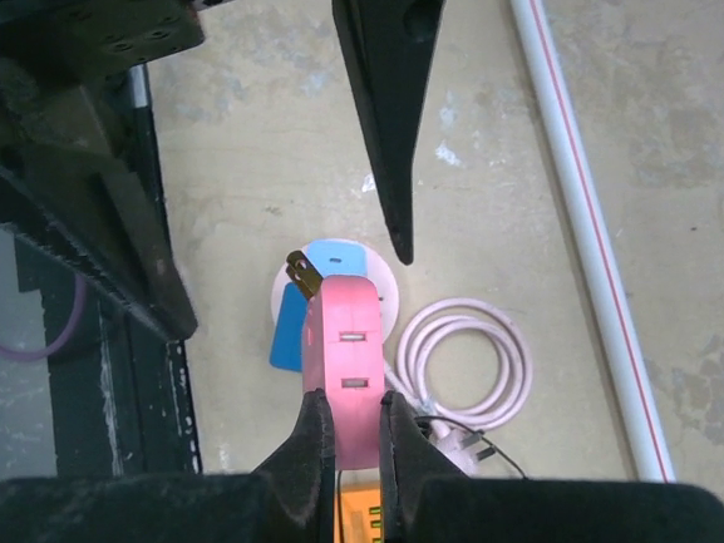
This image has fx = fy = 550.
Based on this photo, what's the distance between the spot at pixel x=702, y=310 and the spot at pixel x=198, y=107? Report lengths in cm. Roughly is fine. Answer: 47
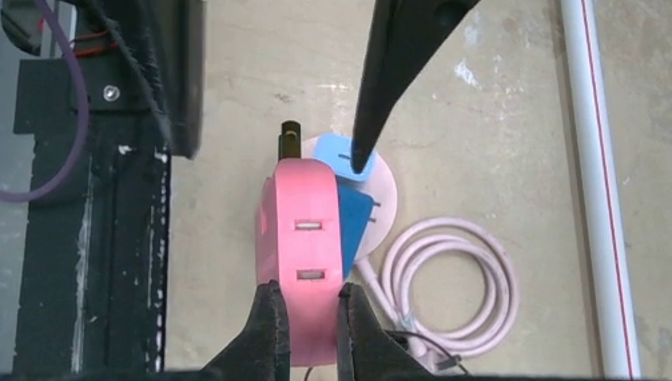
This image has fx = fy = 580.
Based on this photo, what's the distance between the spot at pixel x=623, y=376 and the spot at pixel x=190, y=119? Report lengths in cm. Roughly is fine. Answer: 16
